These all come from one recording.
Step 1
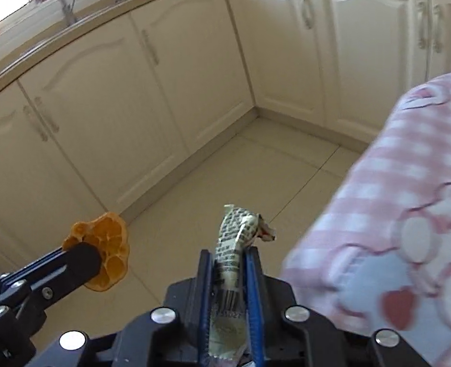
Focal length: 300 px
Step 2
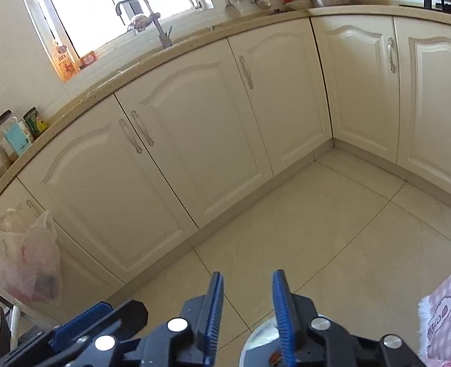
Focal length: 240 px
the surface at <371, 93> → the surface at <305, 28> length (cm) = 40.6
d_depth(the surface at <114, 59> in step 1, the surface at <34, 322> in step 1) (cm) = 80.8
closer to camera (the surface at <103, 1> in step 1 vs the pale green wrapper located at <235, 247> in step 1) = pale green wrapper located at <235, 247> in step 1
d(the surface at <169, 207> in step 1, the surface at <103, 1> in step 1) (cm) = 109.4
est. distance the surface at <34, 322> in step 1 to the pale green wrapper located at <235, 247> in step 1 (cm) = 8.7
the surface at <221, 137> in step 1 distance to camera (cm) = 139.9
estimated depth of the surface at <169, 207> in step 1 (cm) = 122.9
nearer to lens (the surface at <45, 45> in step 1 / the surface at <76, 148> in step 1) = surface at <45, 45> in step 1
